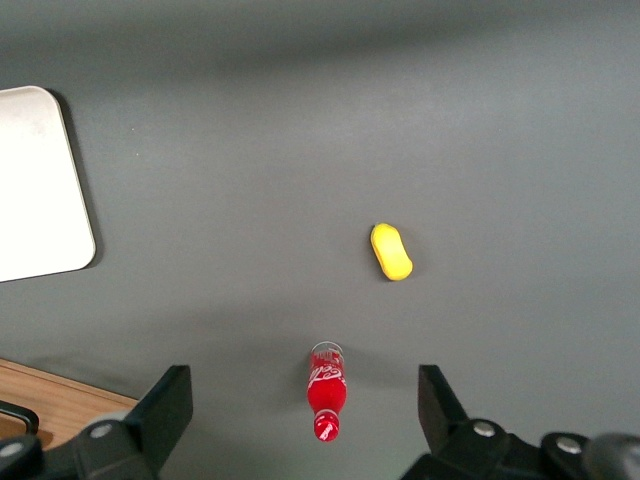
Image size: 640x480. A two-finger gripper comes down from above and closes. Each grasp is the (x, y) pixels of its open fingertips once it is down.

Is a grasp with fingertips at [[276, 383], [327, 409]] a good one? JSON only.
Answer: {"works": false, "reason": "finger_hits_object"}

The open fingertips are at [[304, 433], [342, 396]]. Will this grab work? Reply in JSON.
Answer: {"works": true}

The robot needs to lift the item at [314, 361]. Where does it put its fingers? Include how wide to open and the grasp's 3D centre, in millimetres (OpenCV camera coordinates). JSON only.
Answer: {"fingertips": [[306, 411], [346, 410]], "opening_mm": 48, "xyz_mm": [2, 203, 456]}

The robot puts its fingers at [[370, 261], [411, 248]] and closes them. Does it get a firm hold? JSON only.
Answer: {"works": true}

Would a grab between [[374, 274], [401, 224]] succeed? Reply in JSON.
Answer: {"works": true}

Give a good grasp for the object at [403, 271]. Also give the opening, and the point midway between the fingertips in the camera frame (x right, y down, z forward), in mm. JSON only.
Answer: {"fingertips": [[370, 258], [406, 243]], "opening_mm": 58, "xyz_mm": [94, 15, 567]}

